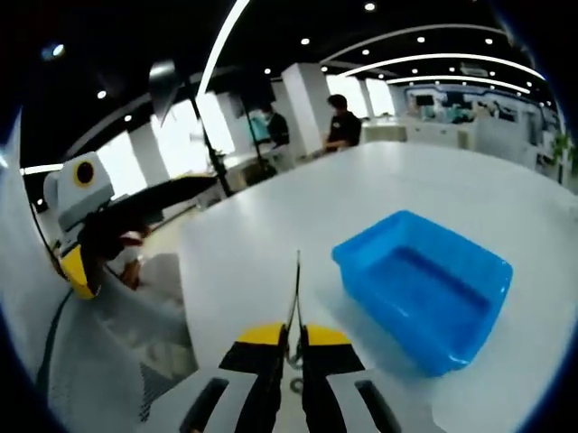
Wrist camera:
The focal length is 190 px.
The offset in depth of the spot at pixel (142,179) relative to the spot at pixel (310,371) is 299.2 cm.
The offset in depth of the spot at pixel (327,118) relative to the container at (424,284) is 344.4 cm.
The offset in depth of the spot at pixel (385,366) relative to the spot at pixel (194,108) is -58.2 cm.
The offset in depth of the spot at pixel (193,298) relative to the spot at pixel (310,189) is -27.3 cm.
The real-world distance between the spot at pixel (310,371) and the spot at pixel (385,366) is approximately 12.0 cm.
